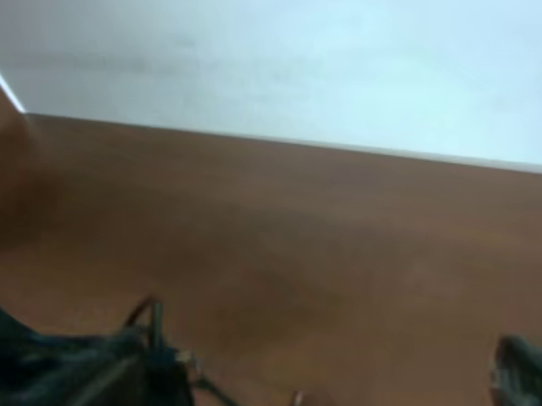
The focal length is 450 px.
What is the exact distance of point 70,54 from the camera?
0.83m

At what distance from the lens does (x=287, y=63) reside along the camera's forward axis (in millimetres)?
630

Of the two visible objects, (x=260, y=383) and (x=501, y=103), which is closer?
(x=260, y=383)

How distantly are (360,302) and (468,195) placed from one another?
8.43 inches

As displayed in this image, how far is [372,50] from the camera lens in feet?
1.82

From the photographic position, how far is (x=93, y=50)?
0.79m

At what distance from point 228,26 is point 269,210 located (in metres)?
0.27

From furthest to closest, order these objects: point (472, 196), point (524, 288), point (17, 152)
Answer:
point (17, 152), point (472, 196), point (524, 288)

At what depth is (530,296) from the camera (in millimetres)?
441

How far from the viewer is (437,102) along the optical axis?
563mm

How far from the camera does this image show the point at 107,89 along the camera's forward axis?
852 mm

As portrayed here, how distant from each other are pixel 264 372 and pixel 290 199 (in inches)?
10.05

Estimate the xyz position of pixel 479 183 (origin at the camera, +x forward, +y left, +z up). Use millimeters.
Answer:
(574, -282, 27)

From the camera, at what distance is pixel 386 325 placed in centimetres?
46.0

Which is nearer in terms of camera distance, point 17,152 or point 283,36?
point 283,36

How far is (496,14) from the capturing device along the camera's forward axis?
0.46 m

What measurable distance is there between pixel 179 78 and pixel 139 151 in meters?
0.16

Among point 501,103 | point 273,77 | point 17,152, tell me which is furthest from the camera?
point 17,152

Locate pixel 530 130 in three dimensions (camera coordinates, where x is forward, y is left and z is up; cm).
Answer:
(52.9, -32.9, 9.2)

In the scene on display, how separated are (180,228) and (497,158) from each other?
0.45 meters

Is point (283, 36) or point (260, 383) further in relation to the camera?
point (283, 36)

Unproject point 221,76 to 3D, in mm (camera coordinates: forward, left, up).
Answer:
(703, 75, 197)

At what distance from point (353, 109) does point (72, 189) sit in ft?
1.58
